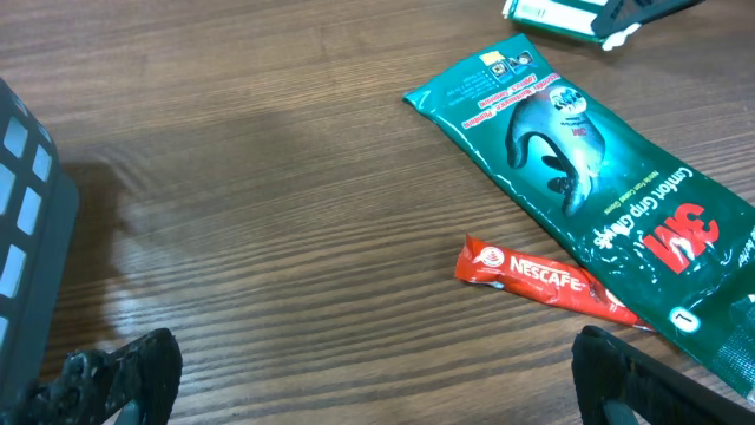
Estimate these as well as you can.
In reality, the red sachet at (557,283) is 2.8 cm wide.
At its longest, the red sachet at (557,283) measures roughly 10.7 cm.
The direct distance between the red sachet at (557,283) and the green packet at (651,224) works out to 8.6 cm.
